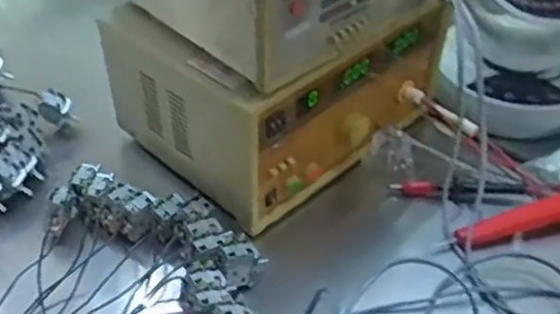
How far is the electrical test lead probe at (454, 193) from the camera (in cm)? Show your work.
Endpoints: (389, 190), (532, 196)
True span ≈ 16.1 cm
Apparent span = √((532 - 389)² + (196 - 190)²) = 143 px
Focal length ≈ 660 px
Distance from the camera = focal length · true span / apparent span = 660 · 16.1 / 143 = 74.3 cm
